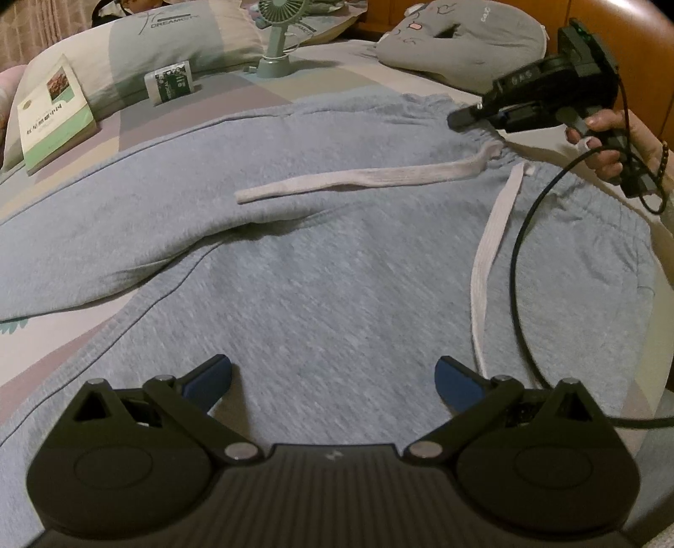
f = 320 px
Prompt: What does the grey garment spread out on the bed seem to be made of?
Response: Soft knit fabric

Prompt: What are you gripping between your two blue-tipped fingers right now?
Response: Nothing, they're open

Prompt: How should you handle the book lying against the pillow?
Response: Keep it closed and grip it firmly across its covers so the pages don't flap open or bend.

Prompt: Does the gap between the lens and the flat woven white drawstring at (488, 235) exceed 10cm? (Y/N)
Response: Y

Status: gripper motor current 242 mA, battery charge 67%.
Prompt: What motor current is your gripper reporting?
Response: 242 mA

